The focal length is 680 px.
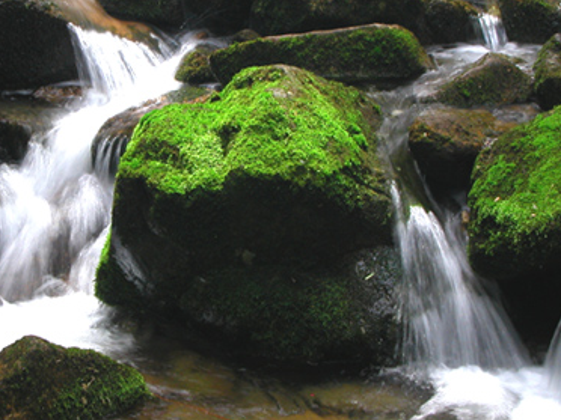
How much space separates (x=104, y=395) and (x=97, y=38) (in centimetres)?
484

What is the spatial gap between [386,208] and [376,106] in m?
1.50

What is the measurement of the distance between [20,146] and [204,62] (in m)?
2.07

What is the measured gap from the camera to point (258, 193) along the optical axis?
13.2 ft

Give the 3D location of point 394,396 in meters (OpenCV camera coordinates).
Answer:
(0.66, 1.09, 4.06)

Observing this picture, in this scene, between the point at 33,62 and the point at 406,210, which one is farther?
the point at 33,62

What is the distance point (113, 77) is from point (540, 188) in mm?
4657

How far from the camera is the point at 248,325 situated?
4.30 meters

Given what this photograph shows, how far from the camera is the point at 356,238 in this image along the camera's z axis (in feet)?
14.3

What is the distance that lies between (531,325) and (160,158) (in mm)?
2553

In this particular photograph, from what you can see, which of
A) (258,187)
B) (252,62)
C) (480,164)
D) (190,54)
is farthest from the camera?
(190,54)

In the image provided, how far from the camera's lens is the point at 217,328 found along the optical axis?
4.35 meters

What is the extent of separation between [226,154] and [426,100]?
2.42 metres

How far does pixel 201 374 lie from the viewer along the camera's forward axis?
415 cm

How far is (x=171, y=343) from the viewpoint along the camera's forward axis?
4.41 metres

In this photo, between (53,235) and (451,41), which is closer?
(53,235)

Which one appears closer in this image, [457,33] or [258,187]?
[258,187]

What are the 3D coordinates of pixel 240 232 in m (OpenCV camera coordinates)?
(-0.25, 0.14, 4.17)

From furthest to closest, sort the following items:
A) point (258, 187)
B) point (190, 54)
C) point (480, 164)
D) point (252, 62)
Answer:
point (190, 54), point (252, 62), point (480, 164), point (258, 187)

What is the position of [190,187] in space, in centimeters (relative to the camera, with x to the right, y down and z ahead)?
(-53, -13, 403)

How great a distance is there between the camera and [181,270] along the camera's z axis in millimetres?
4323

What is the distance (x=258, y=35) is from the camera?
24.2ft

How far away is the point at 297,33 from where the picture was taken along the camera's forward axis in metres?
6.81
